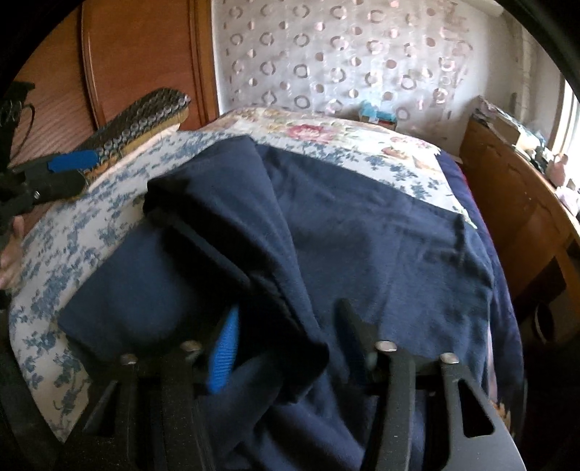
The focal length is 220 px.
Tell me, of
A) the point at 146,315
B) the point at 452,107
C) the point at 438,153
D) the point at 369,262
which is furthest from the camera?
the point at 452,107

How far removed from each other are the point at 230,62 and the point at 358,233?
90.81 inches

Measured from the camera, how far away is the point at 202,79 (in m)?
0.964

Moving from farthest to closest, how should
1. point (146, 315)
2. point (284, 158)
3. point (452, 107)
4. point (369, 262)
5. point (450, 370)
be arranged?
point (452, 107) → point (284, 158) → point (369, 262) → point (146, 315) → point (450, 370)

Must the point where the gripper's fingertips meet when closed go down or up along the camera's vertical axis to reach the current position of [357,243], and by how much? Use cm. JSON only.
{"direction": "up", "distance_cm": 3.9}

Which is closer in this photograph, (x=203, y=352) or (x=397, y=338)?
(x=203, y=352)

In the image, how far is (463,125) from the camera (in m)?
1.316

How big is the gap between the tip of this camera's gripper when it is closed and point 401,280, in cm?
7.8

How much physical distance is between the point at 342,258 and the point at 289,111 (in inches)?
58.20

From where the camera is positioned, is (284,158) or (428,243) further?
(284,158)

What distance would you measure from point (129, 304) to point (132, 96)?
3.340 feet

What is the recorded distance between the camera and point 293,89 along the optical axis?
163.6 centimetres

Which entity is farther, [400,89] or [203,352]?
[400,89]

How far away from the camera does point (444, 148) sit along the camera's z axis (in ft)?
5.085

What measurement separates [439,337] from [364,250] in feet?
0.265

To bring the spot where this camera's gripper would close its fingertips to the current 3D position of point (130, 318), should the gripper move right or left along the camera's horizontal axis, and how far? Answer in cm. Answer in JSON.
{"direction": "left", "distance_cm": 9.6}

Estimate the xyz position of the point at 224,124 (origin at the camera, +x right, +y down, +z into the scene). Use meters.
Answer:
(-0.365, -0.699, 1.101)

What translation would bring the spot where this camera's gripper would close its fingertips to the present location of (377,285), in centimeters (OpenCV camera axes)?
(5.6, -1.2, 0.5)

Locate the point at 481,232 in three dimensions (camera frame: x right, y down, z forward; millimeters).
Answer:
(683, -56, 577)

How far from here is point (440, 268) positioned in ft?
0.481

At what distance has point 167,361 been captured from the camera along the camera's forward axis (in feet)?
0.208

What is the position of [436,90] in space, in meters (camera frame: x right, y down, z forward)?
(1.227, -1.315, 1.206)

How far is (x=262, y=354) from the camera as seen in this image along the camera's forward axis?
0.354 feet

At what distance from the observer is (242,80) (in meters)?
1.667

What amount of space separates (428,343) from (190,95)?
4.575 ft

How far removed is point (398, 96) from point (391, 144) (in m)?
0.906

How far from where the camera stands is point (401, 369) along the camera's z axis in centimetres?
6.1
